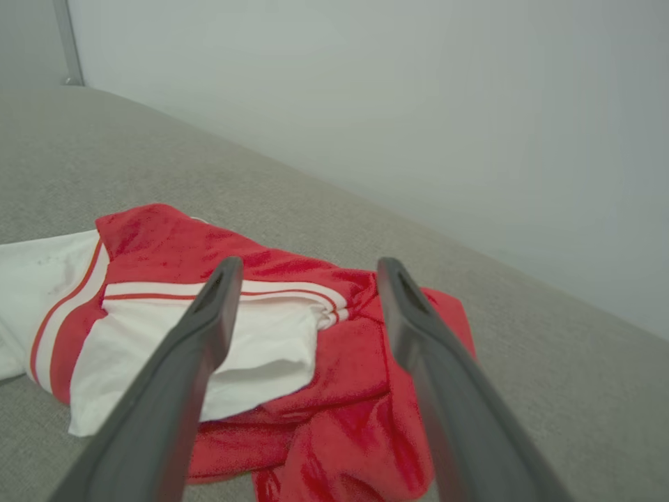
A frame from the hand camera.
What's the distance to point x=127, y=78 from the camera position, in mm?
Approximately 708mm
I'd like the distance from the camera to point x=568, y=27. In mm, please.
Approximately 413mm
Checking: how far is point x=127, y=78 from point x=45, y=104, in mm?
Approximately 321mm
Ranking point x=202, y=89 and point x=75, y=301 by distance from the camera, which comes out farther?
Point x=202, y=89
